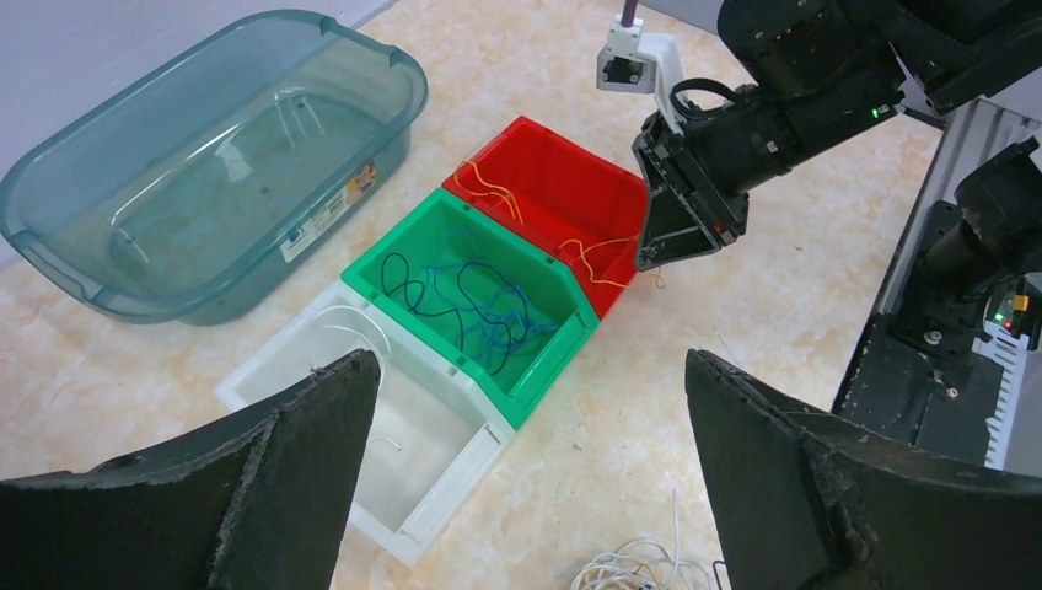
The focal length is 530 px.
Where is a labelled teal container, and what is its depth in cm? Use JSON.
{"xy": [182, 196], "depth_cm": 55.2}
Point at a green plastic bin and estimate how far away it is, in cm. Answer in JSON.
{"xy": [450, 263], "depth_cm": 50.3}
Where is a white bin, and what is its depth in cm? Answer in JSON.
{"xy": [439, 433], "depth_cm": 43.7}
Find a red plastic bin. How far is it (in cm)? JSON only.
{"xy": [580, 199], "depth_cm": 53.6}
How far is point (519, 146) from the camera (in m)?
0.525
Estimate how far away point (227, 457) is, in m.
0.077
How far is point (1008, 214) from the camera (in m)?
0.418
